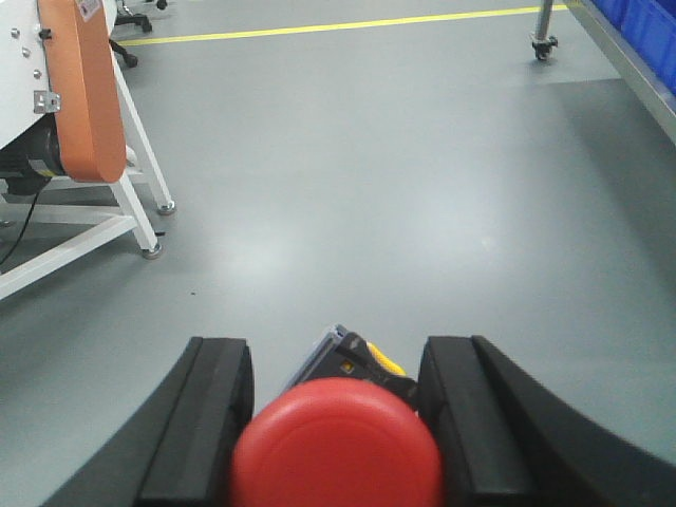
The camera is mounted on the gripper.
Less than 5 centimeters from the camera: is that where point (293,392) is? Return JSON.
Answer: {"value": false}
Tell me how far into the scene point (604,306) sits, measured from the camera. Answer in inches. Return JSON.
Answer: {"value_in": 55.0}
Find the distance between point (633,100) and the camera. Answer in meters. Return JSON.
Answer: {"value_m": 2.030}
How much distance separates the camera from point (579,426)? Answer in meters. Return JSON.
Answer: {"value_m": 0.082}
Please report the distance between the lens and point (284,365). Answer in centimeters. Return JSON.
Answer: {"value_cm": 134.6}
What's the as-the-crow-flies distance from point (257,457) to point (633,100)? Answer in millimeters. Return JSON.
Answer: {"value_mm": 2329}
